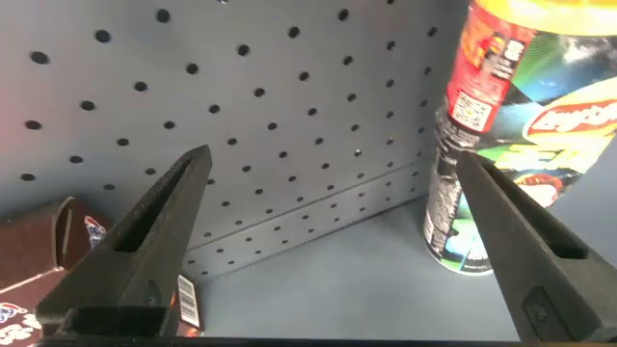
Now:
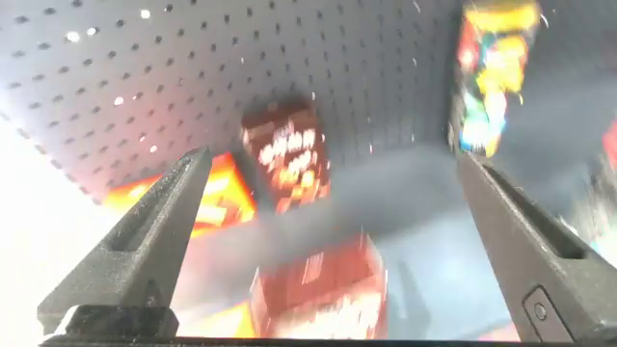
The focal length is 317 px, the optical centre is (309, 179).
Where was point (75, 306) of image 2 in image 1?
on the gripper
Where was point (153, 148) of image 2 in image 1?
out of view
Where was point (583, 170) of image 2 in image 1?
out of view
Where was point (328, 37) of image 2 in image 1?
[63, 45]
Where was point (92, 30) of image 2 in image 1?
out of view
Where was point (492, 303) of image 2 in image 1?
out of view
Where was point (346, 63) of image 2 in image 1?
[164, 105]
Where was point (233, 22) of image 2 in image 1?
out of view
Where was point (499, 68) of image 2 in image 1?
[562, 128]
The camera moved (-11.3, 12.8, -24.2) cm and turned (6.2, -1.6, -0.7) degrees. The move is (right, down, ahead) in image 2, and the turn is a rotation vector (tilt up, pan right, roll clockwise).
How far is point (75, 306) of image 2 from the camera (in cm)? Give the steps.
In image 1: it moves with the camera, so can't triangulate
Depth ≈ 6.0 cm
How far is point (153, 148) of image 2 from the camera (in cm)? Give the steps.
In image 1: out of view, so can't triangulate
Depth ≈ 39.2 cm
